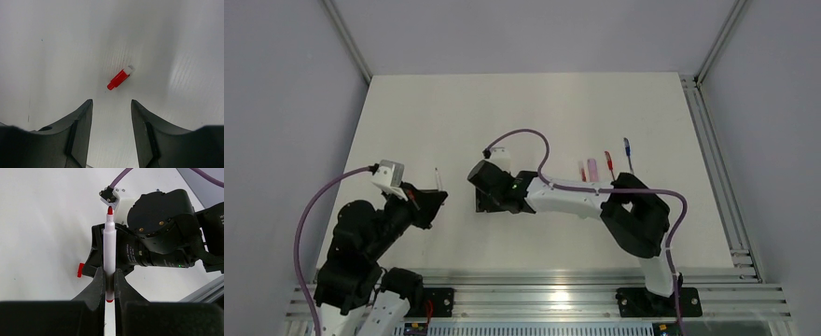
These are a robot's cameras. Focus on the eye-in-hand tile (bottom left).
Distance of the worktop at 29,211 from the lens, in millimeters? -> 424
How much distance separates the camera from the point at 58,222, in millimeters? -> 441
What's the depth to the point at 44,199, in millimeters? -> 459
